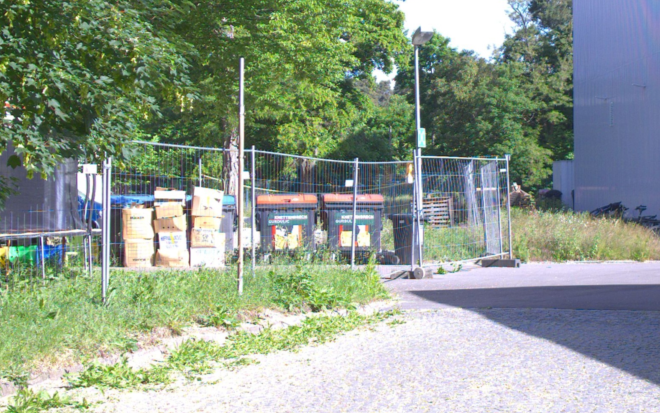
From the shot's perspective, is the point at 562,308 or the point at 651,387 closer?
the point at 651,387

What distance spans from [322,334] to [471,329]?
1.65 meters

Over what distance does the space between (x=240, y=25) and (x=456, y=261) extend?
9.58 m

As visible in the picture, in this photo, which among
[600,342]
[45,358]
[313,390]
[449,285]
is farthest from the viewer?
[449,285]

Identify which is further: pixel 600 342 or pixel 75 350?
pixel 600 342

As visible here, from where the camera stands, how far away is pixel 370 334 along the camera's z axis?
1516cm

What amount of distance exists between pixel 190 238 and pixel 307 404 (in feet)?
62.3

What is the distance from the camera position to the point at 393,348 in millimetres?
13745

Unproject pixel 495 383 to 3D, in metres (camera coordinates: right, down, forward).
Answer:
(1.25, 1.33, 11.07)

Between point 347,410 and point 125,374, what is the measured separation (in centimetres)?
247

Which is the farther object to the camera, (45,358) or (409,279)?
(409,279)

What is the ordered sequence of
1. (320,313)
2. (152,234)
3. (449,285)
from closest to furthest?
(320,313) < (449,285) < (152,234)

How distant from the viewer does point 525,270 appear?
2565 cm

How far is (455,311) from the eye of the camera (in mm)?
17730

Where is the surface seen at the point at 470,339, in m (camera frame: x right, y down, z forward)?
(1.40, 1.31, 14.61)

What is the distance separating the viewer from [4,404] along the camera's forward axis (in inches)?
421

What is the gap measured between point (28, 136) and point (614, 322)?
23.8 ft

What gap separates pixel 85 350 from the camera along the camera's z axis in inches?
491

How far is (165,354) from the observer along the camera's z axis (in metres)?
13.7

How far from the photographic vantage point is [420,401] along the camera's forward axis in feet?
34.1

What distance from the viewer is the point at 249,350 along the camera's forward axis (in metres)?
13.9

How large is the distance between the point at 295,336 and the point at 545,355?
3.19 metres

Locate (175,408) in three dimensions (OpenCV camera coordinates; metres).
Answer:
(-1.07, 1.38, 10.13)
